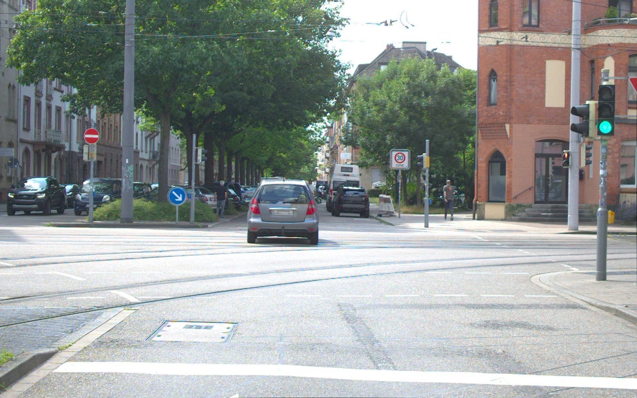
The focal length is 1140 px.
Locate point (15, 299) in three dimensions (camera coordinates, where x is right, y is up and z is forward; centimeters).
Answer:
(-365, -126, 1380)

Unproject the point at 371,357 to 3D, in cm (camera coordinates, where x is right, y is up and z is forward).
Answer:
(48, -142, 1001)

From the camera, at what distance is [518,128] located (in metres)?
49.5

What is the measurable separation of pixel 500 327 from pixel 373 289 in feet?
12.4

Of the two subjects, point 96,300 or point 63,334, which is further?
point 96,300

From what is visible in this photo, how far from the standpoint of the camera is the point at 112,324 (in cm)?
1162

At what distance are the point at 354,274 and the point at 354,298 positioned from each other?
3645 millimetres

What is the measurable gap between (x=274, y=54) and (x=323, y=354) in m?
45.4

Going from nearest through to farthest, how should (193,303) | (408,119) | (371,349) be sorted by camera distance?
(371,349) < (193,303) < (408,119)

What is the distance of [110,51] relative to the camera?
46208 mm

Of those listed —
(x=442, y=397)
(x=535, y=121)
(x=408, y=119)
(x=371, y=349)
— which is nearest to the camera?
(x=442, y=397)

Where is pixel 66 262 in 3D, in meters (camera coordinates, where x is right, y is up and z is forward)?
(-4.35, -1.17, 19.82)

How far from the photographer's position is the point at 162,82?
47230 millimetres

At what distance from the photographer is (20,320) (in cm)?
1187

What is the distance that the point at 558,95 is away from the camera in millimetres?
49770

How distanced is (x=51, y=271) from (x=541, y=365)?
10.1m

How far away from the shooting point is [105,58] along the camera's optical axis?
149 ft

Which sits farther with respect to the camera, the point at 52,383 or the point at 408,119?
the point at 408,119

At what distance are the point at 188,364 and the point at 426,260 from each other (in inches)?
518

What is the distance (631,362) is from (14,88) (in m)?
65.5

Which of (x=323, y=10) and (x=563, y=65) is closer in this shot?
(x=563, y=65)

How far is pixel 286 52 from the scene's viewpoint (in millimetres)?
49829

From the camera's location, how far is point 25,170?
6468 cm
